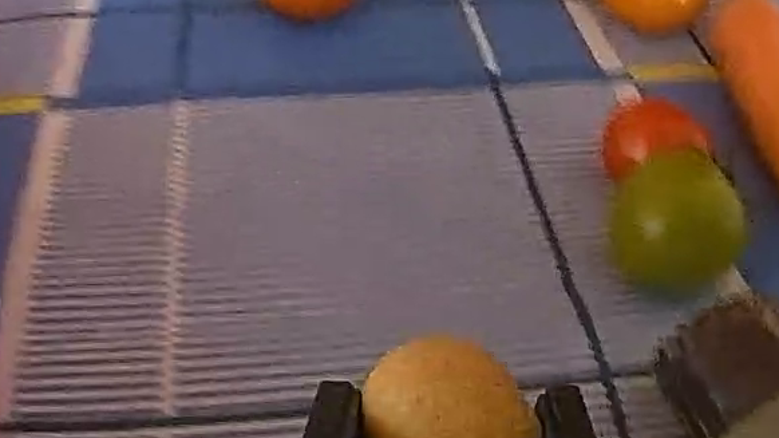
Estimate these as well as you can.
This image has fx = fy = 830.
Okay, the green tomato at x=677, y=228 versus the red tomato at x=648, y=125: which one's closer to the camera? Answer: The green tomato is closer to the camera.
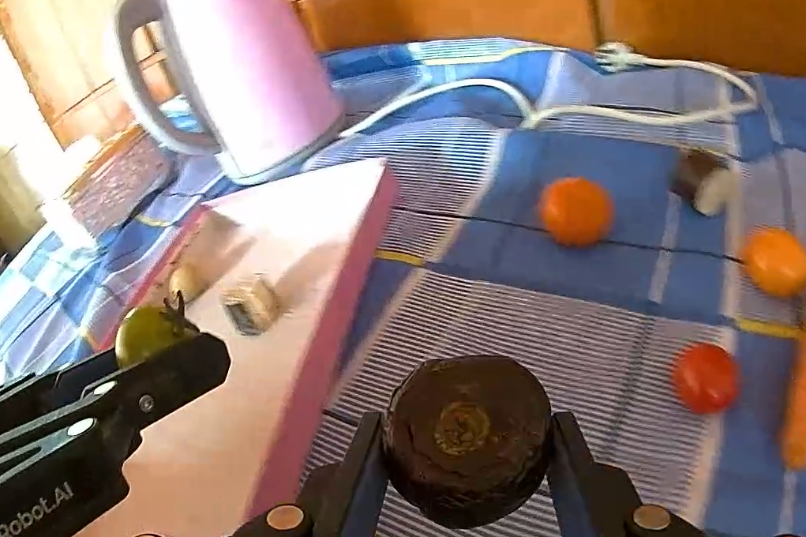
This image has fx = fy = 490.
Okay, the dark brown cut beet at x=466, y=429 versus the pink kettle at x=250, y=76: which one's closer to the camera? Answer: The dark brown cut beet is closer to the camera.
